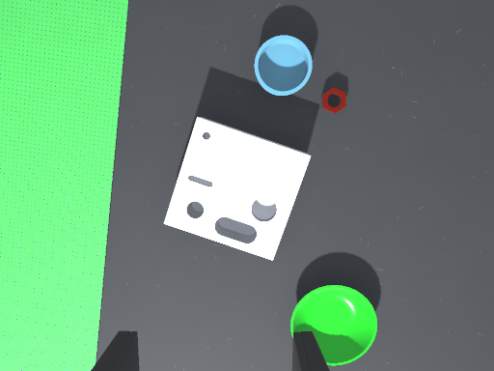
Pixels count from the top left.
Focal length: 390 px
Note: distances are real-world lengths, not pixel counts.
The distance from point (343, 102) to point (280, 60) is 3.5 inches.
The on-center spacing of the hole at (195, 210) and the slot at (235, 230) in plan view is 2.1 inches.
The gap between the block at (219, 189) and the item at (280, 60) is 2.0 inches.
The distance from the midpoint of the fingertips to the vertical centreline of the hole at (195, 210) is 2.4 inches.
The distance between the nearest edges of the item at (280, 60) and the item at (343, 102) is 1.0 inches.
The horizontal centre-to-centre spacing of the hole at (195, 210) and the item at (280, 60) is 7.5 inches.
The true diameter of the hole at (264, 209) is 1.1 inches.
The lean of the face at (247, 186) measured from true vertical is 90°.
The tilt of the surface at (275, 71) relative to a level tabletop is 0°.
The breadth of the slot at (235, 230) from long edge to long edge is 0.9 inches.
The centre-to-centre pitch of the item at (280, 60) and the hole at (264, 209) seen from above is 6.4 inches.
